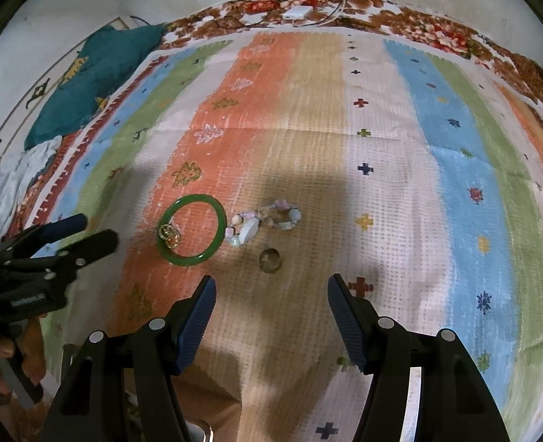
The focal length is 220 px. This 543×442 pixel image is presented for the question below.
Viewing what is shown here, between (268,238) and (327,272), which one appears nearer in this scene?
(327,272)

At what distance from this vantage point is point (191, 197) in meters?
0.224

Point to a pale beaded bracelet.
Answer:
[265, 221]

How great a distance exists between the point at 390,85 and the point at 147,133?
0.392 meters

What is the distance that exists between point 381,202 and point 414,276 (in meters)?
0.073

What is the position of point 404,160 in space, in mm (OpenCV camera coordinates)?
(141, -65, 201)

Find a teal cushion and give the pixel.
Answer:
(87, 86)

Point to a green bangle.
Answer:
(192, 230)

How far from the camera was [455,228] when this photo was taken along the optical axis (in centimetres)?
16.0

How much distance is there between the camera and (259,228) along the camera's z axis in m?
0.197

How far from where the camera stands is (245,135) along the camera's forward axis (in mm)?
254

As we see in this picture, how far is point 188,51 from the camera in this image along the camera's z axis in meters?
0.472

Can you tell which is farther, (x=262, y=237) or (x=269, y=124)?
(x=269, y=124)

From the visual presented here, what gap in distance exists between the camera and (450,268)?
0.145m

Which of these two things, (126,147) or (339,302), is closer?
(339,302)

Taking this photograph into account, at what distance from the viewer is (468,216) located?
163mm

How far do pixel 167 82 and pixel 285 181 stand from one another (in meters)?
0.404

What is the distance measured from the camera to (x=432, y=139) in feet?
0.685

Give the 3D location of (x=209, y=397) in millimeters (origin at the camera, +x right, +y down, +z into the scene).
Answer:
(-51, 140, 133)

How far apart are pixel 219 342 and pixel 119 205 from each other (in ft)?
0.685

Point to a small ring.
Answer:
(270, 261)
